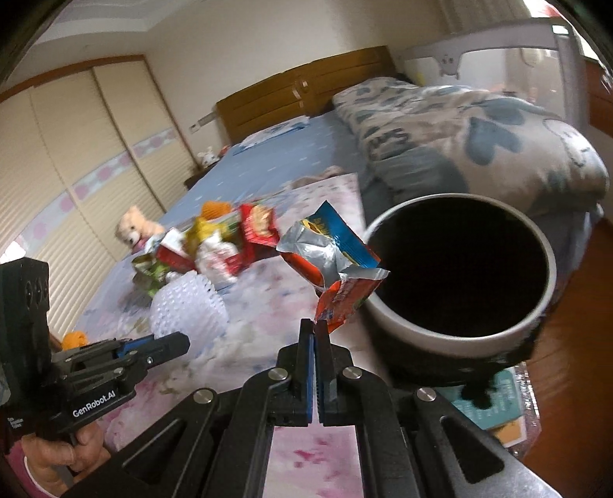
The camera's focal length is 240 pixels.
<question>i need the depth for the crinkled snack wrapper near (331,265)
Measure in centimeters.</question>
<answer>12.3 cm.</answer>
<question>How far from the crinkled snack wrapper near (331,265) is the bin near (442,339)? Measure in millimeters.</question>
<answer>91 mm.</answer>
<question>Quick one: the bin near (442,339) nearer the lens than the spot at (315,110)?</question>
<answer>Yes.</answer>
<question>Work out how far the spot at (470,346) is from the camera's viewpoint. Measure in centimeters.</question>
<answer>12.1 cm.</answer>
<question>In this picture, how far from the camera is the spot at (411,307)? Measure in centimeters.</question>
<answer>30.0 cm.</answer>
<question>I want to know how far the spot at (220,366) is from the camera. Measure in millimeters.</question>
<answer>203 mm.</answer>
